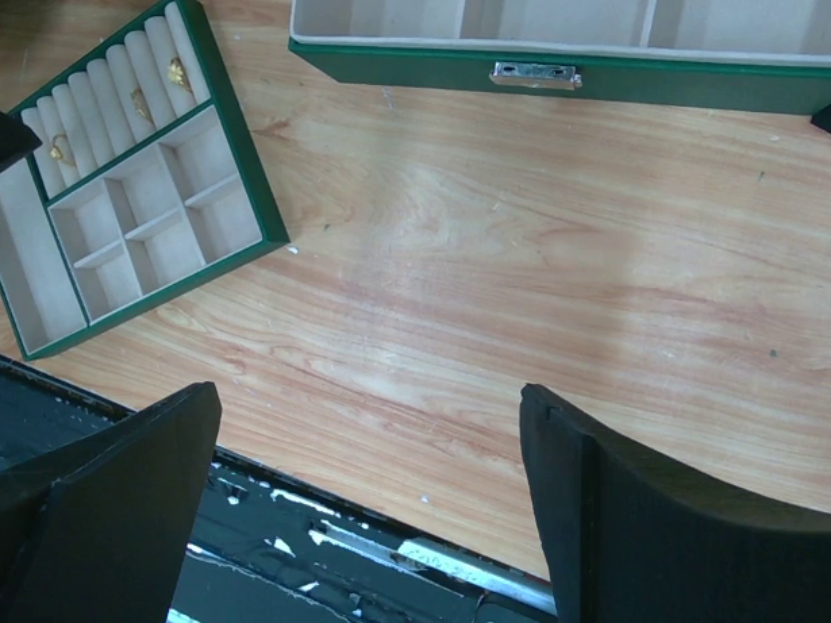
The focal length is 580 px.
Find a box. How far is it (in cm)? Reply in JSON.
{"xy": [133, 210], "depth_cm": 38.0}
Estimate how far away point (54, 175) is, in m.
0.376
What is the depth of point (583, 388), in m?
0.297
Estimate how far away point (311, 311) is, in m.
0.346
